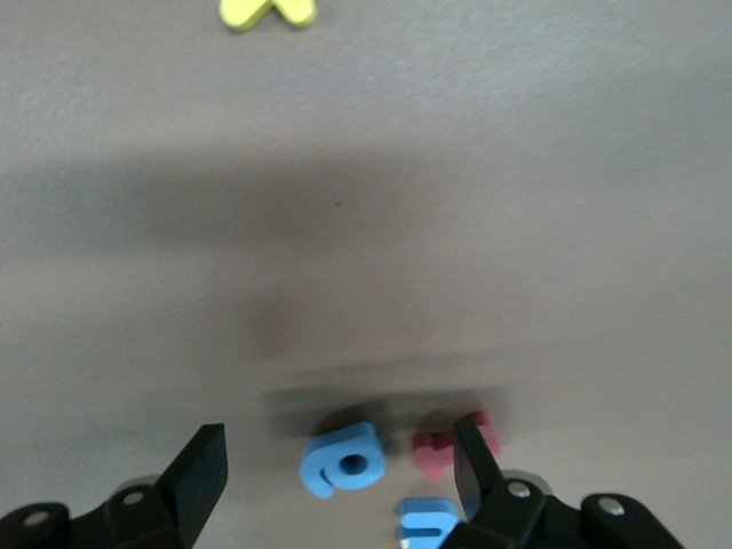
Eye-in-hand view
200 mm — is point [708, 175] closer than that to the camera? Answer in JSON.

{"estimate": true}

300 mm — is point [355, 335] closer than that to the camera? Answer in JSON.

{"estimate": true}

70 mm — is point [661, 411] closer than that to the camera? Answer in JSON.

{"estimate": false}

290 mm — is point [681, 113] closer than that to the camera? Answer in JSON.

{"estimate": true}

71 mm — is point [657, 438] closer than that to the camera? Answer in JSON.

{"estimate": false}

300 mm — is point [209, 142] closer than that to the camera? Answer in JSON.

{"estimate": true}

